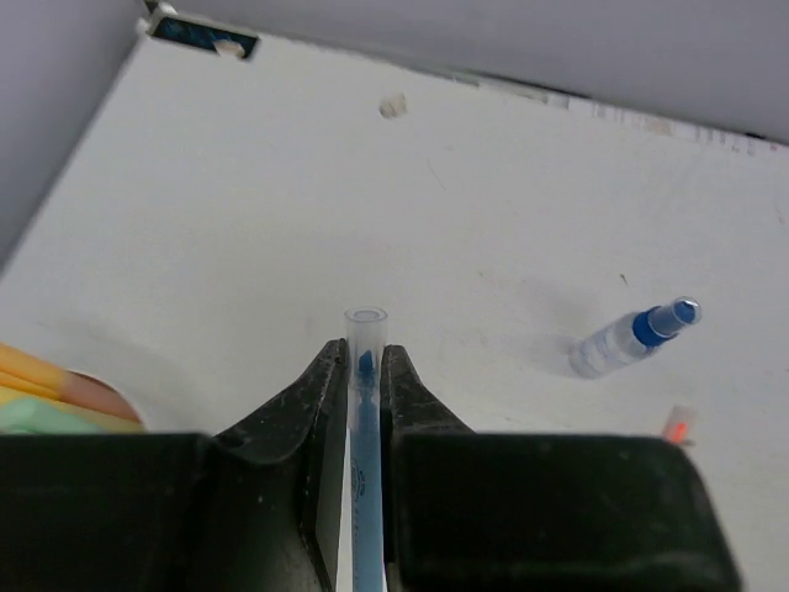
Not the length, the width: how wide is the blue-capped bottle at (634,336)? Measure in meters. 0.030
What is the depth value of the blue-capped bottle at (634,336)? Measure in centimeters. 30.7
